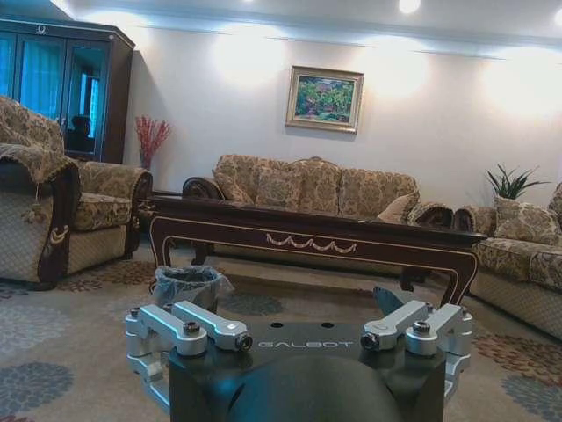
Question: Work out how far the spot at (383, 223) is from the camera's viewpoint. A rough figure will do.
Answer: 6 feet

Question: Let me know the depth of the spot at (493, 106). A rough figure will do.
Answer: 12 feet

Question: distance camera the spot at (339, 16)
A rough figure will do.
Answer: 12 feet

